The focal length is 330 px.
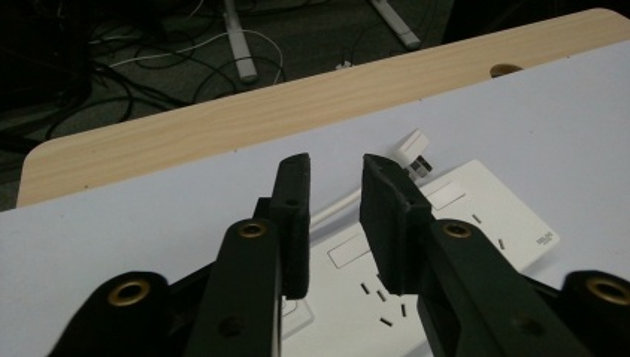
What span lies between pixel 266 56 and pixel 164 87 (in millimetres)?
431

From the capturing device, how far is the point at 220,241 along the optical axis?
0.254 metres

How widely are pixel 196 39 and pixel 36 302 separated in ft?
4.763

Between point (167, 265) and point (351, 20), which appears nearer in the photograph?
point (167, 265)

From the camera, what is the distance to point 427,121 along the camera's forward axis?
32.7 cm

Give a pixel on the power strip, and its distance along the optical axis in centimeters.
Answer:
(493, 206), 24.3 centimeters

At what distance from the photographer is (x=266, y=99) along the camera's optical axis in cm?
37.2

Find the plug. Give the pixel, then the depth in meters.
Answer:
[414, 153], 0.263 meters

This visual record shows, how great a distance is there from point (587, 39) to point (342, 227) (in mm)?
446

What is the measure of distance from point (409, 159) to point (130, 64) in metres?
1.472

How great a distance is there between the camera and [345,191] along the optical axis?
28.1cm

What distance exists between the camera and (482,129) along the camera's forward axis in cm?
32.0

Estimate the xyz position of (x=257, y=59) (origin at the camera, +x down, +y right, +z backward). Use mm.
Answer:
(-501, -241, -1359)

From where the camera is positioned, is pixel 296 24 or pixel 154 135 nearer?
pixel 154 135

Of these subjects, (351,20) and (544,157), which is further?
(351,20)

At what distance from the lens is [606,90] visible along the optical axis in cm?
34.8

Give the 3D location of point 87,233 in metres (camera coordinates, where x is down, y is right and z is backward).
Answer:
(0.044, -0.182, -0.257)

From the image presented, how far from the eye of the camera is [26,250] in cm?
24.9

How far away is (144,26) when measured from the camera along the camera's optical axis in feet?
4.656
